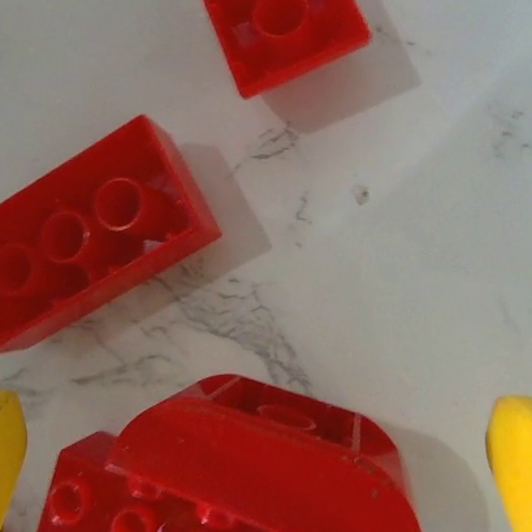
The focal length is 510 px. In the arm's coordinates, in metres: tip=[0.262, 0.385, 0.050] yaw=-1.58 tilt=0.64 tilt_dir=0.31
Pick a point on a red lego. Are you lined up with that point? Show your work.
Red lego: pixel (113, 216)
Going straight down, the gripper lands at: (264, 415)
Gap right in the picture ≈ -0.038 m
Gap up in the picture ≈ 0.043 m
Picture right, in the arm's axes = (cos(yaw), sin(yaw)) = (cos(-1.58), sin(-1.58)) = (-0.009, -1.000)
Picture up, in the arm's axes = (-sin(yaw), cos(yaw)) = (1.000, -0.009)
Move = gap right × picture right + gap up × picture up = -0.038 × (-0.009, -1.000) + 0.043 × (1.000, -0.009) = (0.043, 0.038) m
Goal = tip + move = (0.262, 0.385) + (0.043, 0.038) = (0.305, 0.423) m
Distance to move = √(0.043² + 0.038²) = 0.057 m
Lined up (within 0.02 m)? 0.057 ≥ 0.02, so no
